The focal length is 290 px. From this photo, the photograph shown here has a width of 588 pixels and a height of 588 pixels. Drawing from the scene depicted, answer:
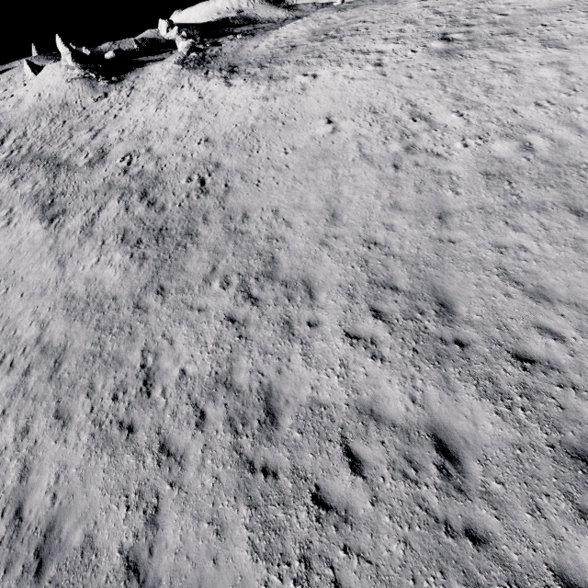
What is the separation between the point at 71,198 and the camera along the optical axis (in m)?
18.4

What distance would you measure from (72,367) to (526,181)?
17819 mm

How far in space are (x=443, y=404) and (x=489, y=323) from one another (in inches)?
109

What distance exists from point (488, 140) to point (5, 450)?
21017mm

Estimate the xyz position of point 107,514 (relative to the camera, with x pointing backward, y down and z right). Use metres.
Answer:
(-6.82, 5.10, -4.33)

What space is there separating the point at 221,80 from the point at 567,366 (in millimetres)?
32465

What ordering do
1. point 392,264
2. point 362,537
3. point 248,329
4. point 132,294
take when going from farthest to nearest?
point 132,294 > point 392,264 > point 248,329 > point 362,537

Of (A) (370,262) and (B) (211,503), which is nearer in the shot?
(B) (211,503)

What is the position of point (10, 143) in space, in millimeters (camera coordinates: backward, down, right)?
(-29344, -14993, -28289)

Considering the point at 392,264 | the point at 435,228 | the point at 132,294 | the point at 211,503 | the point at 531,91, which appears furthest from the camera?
the point at 531,91

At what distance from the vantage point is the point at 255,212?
1353 centimetres

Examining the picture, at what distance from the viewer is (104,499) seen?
7.04m

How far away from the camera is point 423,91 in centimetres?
1702

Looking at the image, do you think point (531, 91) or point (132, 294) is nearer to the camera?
point (132, 294)

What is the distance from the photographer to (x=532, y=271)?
877cm

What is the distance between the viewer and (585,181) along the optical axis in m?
10.5

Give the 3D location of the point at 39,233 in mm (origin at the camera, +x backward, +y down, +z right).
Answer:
(-16500, -3377, -14257)

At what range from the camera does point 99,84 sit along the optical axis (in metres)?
34.2

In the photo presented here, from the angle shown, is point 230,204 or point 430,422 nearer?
point 430,422

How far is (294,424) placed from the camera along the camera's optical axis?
7312 mm

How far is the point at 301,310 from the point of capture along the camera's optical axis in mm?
9609

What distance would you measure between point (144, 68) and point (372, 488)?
161 feet

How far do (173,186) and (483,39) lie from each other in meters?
21.2
